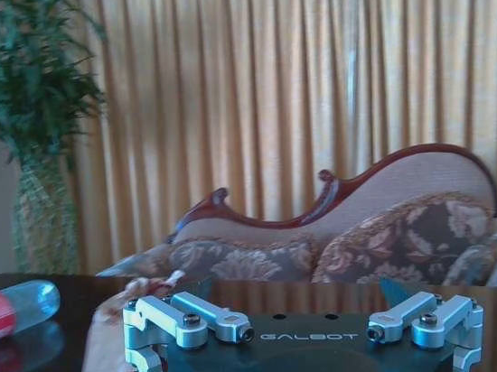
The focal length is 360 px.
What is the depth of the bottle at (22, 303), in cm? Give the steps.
True span ≈ 6.2 cm
Edges: (16, 285), (30, 326)
Span in the image = √((30 - 16)² + (326 - 285)²) = 43 px
Depth = focal length × true span / span in the image = 360 × 6.2 / 43 = 51.9 cm
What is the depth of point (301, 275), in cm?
159.6
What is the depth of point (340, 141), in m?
2.281
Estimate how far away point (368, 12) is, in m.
2.180
